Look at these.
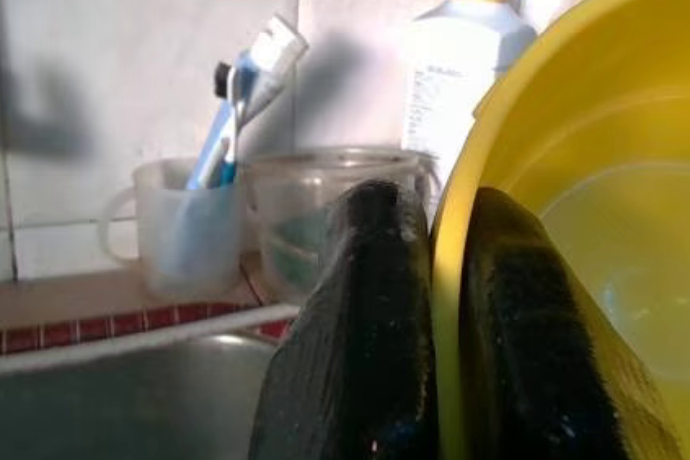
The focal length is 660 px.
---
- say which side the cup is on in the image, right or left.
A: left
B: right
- A
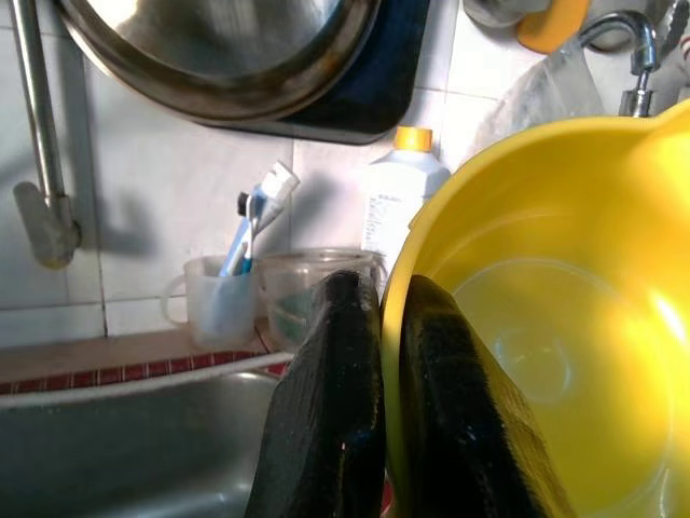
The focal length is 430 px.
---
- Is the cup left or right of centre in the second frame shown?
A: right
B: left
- B
